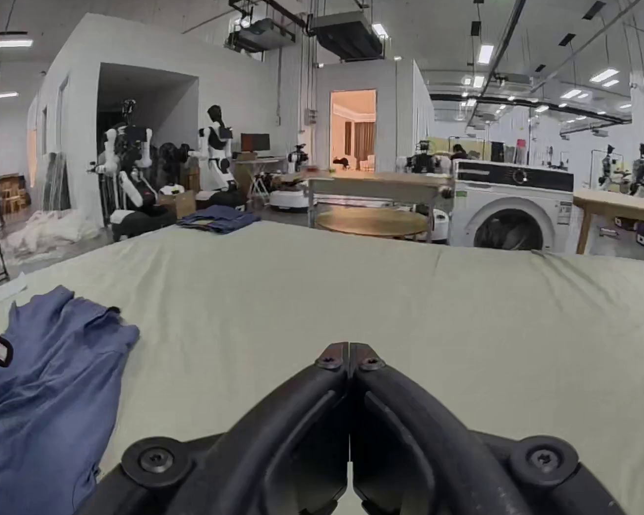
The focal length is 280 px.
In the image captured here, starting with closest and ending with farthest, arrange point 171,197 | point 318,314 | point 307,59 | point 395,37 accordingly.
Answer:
point 318,314 → point 171,197 → point 307,59 → point 395,37

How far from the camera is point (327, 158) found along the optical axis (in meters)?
6.419

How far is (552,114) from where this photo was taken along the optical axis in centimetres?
536.0

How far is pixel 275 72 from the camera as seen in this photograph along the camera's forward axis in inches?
213.45

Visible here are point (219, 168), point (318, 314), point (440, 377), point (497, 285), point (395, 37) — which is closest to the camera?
point (440, 377)

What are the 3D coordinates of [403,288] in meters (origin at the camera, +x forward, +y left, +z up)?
(0.573, -0.171, -0.068)

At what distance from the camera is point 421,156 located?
241.3 cm

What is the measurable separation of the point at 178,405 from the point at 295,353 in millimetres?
177

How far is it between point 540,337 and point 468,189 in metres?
0.912

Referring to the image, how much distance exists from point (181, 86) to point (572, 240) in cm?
595.3

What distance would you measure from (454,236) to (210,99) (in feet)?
16.582

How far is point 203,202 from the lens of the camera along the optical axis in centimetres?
354.8

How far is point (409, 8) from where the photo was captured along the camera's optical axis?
5.184 meters

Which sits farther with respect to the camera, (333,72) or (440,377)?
(333,72)

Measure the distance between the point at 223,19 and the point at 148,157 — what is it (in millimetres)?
4735

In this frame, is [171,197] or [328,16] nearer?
[171,197]

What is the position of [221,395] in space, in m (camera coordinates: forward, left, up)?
(0.309, 0.125, -0.171)

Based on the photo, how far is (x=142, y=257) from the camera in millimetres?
698

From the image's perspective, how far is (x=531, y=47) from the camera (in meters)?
5.120

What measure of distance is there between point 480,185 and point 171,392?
1273 millimetres

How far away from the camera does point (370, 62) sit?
5.220 metres

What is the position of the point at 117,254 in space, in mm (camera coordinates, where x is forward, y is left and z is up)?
(716, 627, -9)

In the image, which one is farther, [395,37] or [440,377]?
[395,37]
